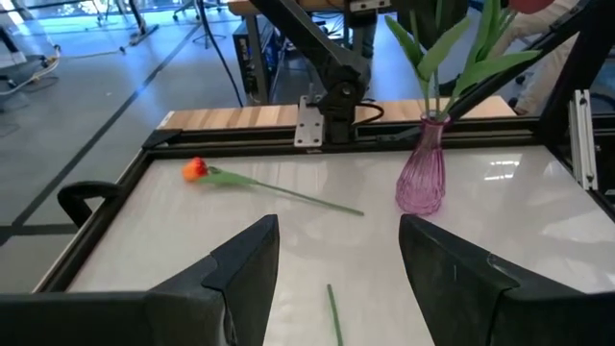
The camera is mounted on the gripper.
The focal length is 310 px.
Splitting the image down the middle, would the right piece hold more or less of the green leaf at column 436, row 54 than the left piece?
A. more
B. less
A.
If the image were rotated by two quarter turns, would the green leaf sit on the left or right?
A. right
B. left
B.
